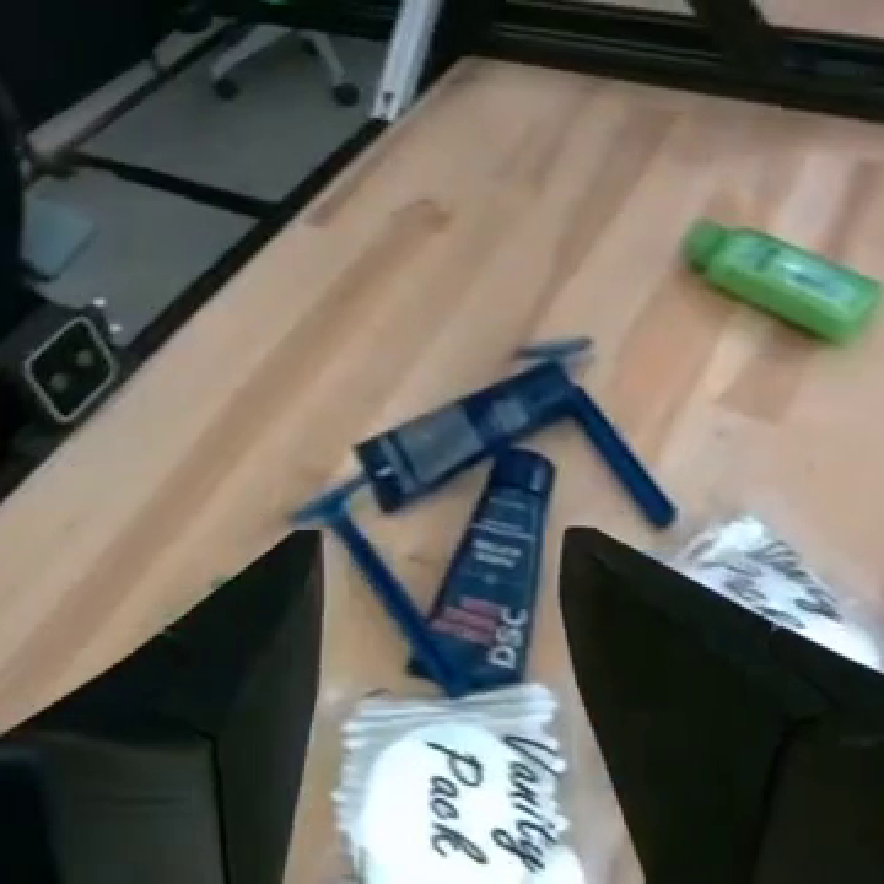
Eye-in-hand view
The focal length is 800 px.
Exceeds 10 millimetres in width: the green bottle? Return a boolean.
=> True
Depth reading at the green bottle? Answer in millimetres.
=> The depth is 396 millimetres.
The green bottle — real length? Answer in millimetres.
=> Roughly 104 millimetres.
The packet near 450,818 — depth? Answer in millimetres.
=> Estimated at 257 millimetres.
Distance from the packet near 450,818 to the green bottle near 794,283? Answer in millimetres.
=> Estimated: 304 millimetres.
